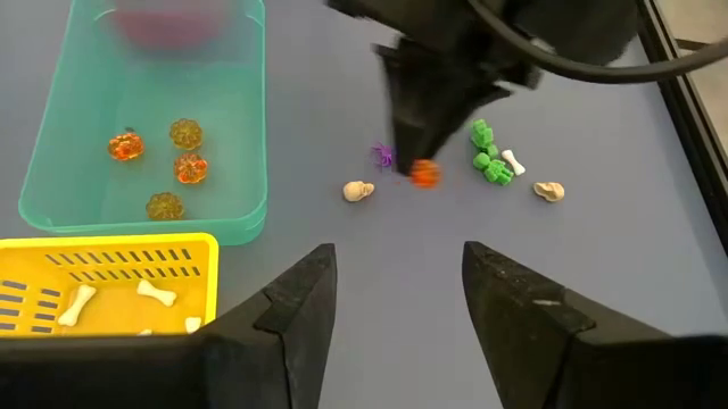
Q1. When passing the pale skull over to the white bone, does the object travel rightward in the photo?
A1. yes

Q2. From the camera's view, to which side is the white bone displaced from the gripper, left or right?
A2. right

